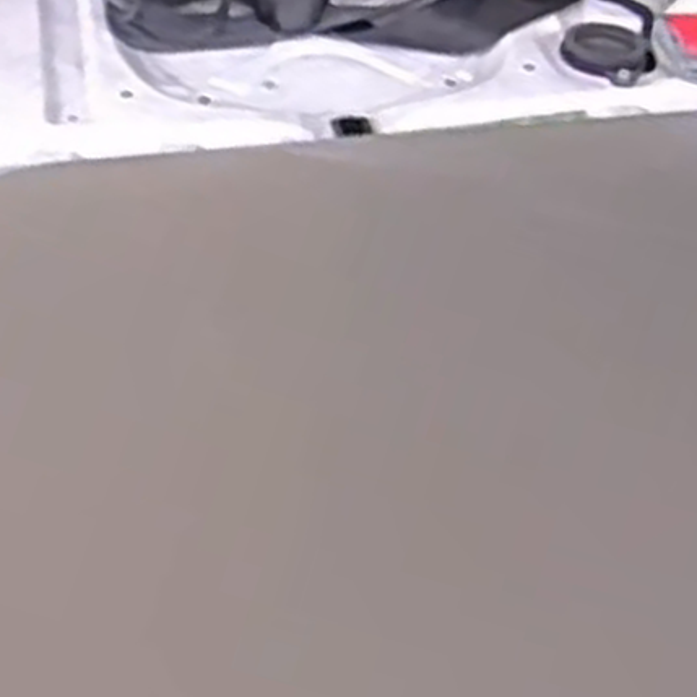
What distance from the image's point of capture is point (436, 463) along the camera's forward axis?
634mm

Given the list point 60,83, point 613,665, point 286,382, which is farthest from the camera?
point 60,83

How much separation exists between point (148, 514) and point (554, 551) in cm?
20.1

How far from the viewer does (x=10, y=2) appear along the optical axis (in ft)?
2.892

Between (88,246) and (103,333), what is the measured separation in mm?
43

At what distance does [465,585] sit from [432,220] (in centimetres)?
18.2

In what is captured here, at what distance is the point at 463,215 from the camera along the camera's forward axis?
0.630m

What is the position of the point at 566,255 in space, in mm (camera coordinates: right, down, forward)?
(107, -46, 617)

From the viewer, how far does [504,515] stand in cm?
62.1

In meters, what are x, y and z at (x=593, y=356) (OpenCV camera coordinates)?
(0.120, 0.004, 0.611)

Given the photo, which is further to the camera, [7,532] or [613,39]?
[613,39]

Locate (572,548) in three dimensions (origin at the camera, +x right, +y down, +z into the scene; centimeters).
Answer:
(10.8, 9.6, 60.5)

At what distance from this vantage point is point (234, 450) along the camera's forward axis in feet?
2.116

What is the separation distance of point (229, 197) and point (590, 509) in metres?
0.234

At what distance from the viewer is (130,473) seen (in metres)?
0.640

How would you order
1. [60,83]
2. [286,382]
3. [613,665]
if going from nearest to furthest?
[613,665] → [286,382] → [60,83]

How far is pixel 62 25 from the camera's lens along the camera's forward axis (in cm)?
86.5

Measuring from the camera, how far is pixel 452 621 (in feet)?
2.037

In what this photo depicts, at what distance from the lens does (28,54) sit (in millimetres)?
827

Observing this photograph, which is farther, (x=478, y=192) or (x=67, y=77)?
(x=67, y=77)

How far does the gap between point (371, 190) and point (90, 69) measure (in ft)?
0.873

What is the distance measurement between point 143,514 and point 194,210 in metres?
0.153

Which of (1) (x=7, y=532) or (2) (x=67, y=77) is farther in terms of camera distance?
(2) (x=67, y=77)
